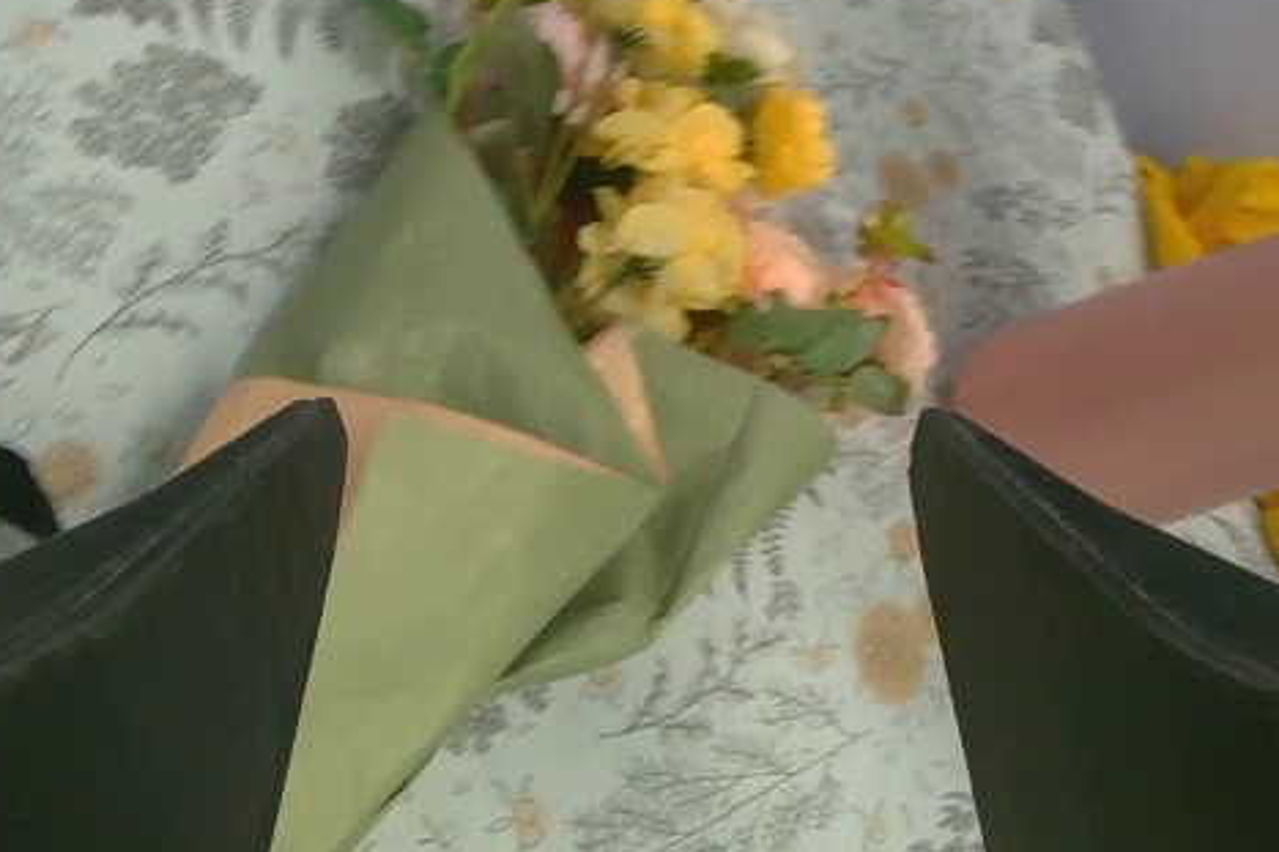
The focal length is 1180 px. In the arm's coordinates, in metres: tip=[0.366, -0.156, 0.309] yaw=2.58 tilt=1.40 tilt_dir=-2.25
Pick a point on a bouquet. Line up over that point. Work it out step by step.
Bouquet: at (590, 349)
Where the gripper would land: (134, 710)
Gap right in the picture ~ 0.124 m
Gap up in the picture ~ 0.129 m
Picture right, in the arm's axes = (cos(yaw), sin(yaw)) = (cos(2.58), sin(2.58)) = (-0.846, 0.533)
Picture up, in the arm's axes = (-sin(yaw), cos(yaw)) = (-0.533, -0.846)
Move = gap right * picture right + gap up * picture up = 0.124 * (-0.846, 0.533) + 0.129 * (-0.533, -0.846) = (-0.174, -0.043) m
Target = tip + move = (0.366, -0.156) + (-0.174, -0.043) = (0.192, -0.199) m
Length of the move = sqrt((-0.174)**2 + (-0.043)**2) = 0.179 m
Lined up before moving (within 0.02 m)? 0.179 >= 0.02, so no
